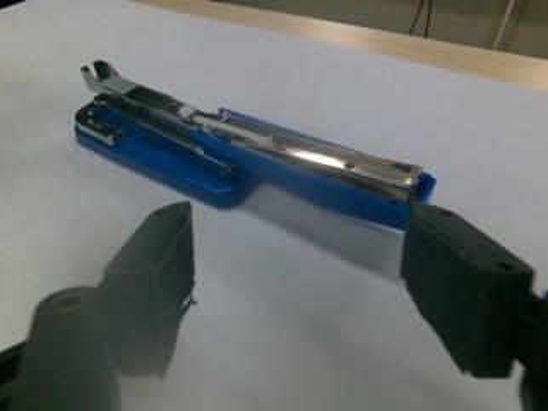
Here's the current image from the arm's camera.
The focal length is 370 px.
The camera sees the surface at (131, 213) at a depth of 7.5 inches.
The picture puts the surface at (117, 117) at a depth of 8.6 inches.
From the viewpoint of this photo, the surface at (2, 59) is 13.4 inches away.
